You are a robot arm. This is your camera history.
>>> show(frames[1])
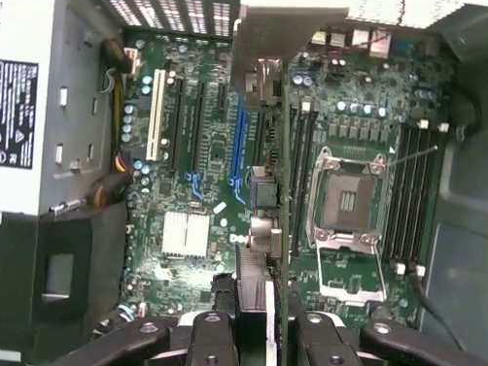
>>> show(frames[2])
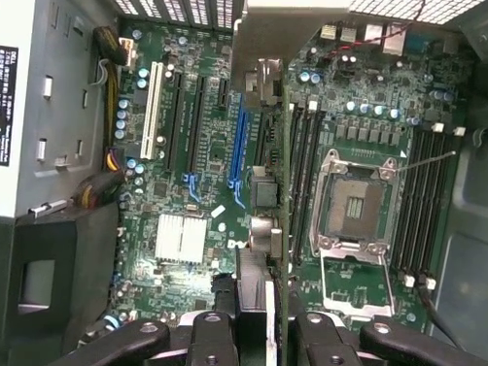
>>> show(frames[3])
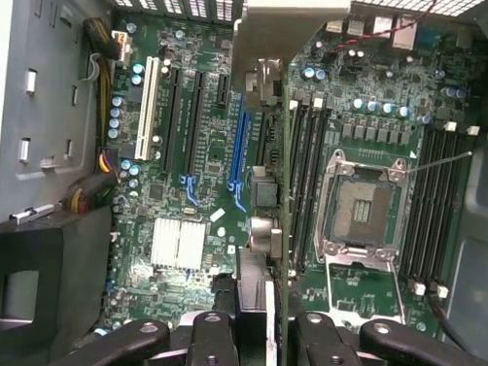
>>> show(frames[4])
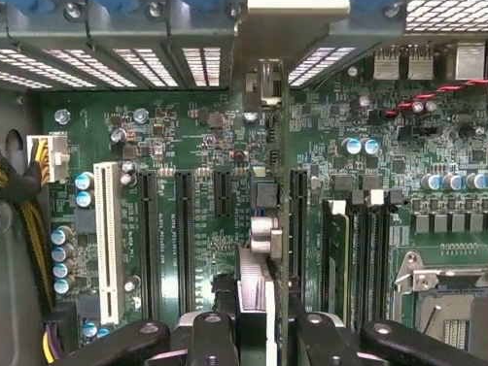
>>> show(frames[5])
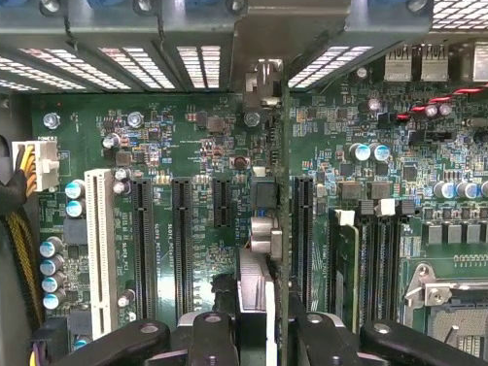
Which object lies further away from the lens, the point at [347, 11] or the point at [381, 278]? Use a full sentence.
Of the point at [347, 11] and the point at [381, 278], the camera is farther from the point at [381, 278].
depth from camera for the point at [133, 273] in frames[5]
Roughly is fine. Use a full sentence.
The range from the camera to the point at [133, 273] in frames[5] is 197 mm.
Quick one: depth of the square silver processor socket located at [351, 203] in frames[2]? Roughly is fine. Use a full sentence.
The camera's distance to the square silver processor socket located at [351, 203] in frames[2] comes out to 361 mm.
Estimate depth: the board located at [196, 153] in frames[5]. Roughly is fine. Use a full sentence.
The range from the camera to the board located at [196, 153] in frames[5] is 194 mm.
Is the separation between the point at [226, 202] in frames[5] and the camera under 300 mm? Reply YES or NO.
YES
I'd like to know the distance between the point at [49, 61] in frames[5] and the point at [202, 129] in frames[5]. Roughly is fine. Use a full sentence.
The point at [202, 129] in frames[5] lies at a distance from the point at [49, 61] in frames[5] of about 89 mm.
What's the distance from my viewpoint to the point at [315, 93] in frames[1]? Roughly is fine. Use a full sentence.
Relative to the camera, the point at [315, 93] in frames[1] sits at a depth of 376 mm.
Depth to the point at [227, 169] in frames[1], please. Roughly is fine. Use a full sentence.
From the lens, the point at [227, 169] in frames[1] is about 378 mm away.
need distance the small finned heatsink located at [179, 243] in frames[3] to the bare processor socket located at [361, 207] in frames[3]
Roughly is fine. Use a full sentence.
As the crow flies, the small finned heatsink located at [179, 243] in frames[3] to the bare processor socket located at [361, 207] in frames[3] is 163 mm.
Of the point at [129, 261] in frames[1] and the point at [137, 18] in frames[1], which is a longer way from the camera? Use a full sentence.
Of the two, the point at [129, 261] in frames[1] and the point at [137, 18] in frames[1], the farther is the point at [129, 261] in frames[1].
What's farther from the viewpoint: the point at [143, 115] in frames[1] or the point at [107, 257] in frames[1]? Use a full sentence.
Depth comparison of the point at [143, 115] in frames[1] and the point at [107, 257] in frames[1]: the farther is the point at [143, 115] in frames[1].
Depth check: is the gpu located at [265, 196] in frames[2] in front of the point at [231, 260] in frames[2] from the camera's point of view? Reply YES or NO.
YES
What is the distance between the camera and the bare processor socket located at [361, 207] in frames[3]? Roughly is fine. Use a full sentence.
The camera depth at the bare processor socket located at [361, 207] in frames[3] is 343 mm.
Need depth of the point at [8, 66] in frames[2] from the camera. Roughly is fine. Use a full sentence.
In camera coordinates, the point at [8, 66] in frames[2] has a depth of 200 mm.
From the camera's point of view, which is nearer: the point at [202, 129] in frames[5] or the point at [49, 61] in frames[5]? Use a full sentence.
Of the point at [202, 129] in frames[5] and the point at [49, 61] in frames[5], the camera is closer to the point at [49, 61] in frames[5].
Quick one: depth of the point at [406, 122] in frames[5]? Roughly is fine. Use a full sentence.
Along the camera's viewing axis, the point at [406, 122] in frames[5] is 183 mm out.
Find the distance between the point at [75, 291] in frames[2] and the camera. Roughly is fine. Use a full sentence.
The camera's distance to the point at [75, 291] in frames[2] comes out to 250 mm.
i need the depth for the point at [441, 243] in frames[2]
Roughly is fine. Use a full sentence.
The range from the camera to the point at [441, 243] in frames[2] is 370 mm.
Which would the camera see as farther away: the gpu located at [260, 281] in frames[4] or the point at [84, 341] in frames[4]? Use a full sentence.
Ranking the gpu located at [260, 281] in frames[4] and the point at [84, 341] in frames[4] by depth, the farther comes out as the point at [84, 341] in frames[4].
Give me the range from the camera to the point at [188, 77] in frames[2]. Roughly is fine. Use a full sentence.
The point at [188, 77] in frames[2] has a depth from the camera of 345 mm.
